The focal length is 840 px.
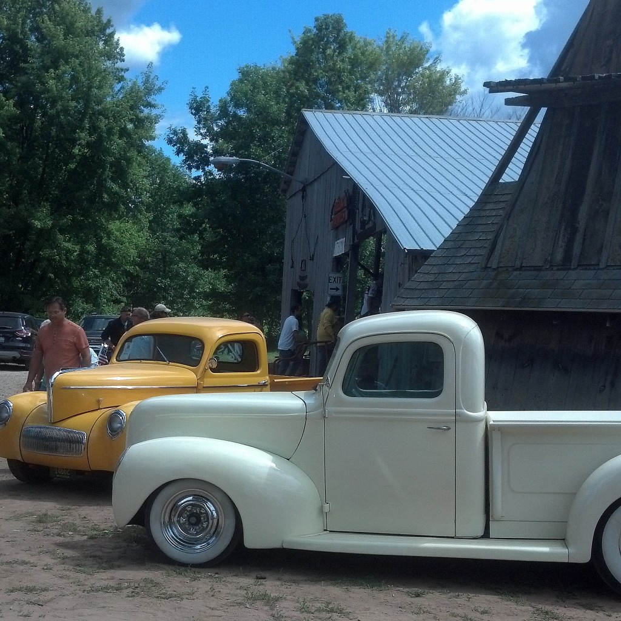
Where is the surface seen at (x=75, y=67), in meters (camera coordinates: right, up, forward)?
(-9.27, 9.60, 33.06)

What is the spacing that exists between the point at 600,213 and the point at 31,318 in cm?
1917

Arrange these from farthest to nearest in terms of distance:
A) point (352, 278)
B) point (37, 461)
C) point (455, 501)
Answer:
point (352, 278), point (37, 461), point (455, 501)

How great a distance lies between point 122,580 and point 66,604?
0.53 meters

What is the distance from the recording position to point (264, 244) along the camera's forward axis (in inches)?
1490

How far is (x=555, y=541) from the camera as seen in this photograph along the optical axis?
5102mm

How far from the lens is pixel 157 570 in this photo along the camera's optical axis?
17.7ft

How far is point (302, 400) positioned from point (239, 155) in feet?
109

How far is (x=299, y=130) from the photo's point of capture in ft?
78.9

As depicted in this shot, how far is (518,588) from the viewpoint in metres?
5.19

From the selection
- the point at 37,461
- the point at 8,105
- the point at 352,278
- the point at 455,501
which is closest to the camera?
the point at 455,501

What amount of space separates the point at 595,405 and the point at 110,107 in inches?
1119

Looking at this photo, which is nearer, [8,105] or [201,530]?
[201,530]

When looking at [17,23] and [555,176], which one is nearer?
[555,176]

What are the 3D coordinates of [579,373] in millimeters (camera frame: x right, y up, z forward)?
(3127, -737, 9750)

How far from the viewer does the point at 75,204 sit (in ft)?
114

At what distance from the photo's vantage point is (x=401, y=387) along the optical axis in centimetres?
539

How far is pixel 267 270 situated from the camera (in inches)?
1497

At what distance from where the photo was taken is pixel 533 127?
20281mm

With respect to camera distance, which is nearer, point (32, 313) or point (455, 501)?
point (455, 501)

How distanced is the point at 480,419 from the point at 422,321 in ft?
2.36

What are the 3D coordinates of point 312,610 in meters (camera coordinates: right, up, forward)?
(0.01, -1.65, 4.61)

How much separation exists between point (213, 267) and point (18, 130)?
1086 centimetres
